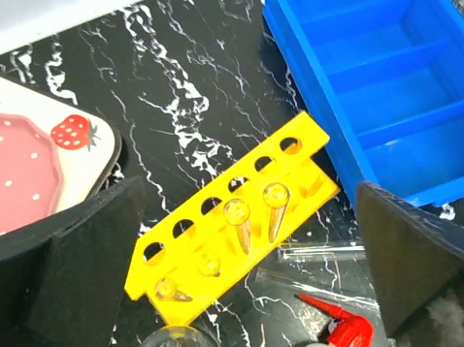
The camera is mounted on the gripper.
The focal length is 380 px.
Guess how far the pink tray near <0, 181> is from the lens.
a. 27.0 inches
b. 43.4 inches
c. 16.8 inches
c
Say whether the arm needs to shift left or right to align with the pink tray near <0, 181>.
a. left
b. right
a
